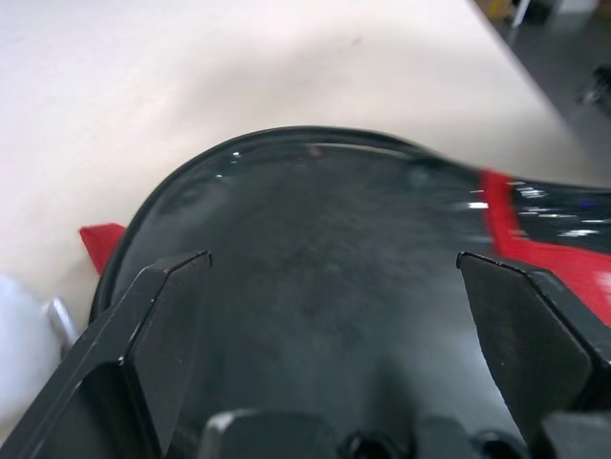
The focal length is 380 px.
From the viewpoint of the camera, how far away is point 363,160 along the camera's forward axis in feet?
0.646

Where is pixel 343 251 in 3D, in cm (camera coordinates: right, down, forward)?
(1.5, 0.7, 15.2)

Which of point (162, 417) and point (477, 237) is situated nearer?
point (162, 417)

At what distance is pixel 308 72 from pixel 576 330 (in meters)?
0.274

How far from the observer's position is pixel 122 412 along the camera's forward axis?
0.060 metres

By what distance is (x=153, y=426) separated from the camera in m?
0.064

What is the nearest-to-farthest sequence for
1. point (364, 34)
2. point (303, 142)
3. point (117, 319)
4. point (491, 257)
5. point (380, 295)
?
1. point (117, 319)
2. point (491, 257)
3. point (380, 295)
4. point (303, 142)
5. point (364, 34)

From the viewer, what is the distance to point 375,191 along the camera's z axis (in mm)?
179

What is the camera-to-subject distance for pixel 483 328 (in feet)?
0.298

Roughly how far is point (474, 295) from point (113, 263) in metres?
0.117

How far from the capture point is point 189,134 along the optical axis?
0.776 ft

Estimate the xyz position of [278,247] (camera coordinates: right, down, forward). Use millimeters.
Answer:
(-11, 6, 150)

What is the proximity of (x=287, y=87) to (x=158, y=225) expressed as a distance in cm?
17.2

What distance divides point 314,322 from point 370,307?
0.022m

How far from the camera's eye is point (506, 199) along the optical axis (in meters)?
0.188

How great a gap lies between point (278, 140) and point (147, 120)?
0.109 metres

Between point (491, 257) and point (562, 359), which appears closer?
point (562, 359)

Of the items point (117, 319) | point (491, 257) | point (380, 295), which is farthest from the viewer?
point (380, 295)

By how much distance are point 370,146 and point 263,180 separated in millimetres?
66

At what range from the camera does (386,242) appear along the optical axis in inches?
6.11

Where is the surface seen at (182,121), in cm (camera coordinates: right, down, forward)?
(-8.1, -7.3, 24.7)

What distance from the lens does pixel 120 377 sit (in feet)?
0.190

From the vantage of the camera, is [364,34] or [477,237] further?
[364,34]
